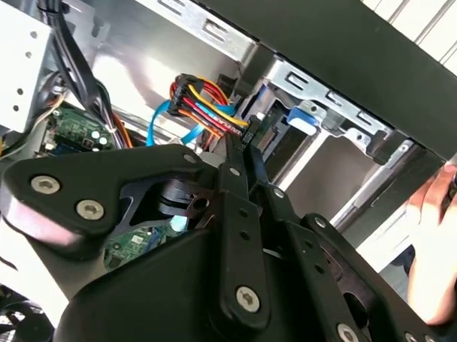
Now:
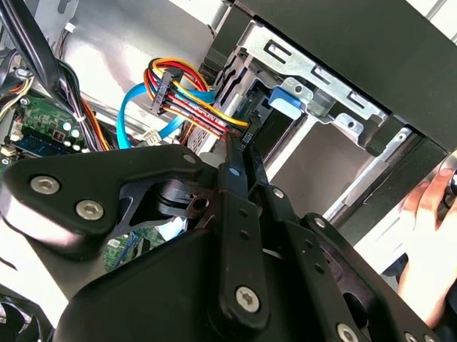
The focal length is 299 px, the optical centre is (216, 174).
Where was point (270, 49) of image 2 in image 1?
[290, 78]
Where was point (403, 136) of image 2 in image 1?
[405, 147]
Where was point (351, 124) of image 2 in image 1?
[359, 136]
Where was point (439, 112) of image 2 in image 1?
[437, 127]
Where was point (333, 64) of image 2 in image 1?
[344, 90]
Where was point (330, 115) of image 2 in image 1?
[341, 128]
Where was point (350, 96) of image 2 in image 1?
[359, 115]
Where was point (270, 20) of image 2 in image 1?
[290, 57]
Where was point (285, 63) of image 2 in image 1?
[302, 90]
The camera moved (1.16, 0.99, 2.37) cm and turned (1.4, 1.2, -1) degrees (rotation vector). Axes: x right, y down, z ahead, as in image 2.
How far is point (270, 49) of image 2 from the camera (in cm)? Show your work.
In image 1: (290, 78)
Lens distortion: small
Without the rotation = (290, 78) rotated by (-1.4, -1.2, 1) degrees = (284, 88)
Disparity in y = 88 - 49 = 39 px
Pixels from centre = 88 - 174 = -86 px
Depth = (focal length * move down - pixels from centre * move ahead) / disparity = (299 * 0.99 - (-86) * 2.37) / 39 = (296.01 - (-203.82)) / 39 = 499.83 / 39 = 12.8 cm
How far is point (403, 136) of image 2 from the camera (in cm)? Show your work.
In image 1: (405, 147)
Lens distortion: small
Without the rotation = (405, 147) rotated by (-1.4, -1.2, 1) degrees = (396, 158)
Disparity in y = 158 - 136 = 22 px
Pixels from centre = 158 - 174 = -16 px
Depth = (focal length * move down - pixels from centre * move ahead) / disparity = (299 * 0.99 - (-16) * 2.37) / 22 = (296.01 - (-37.92)) / 22 = 333.93 / 22 = 15.2 cm
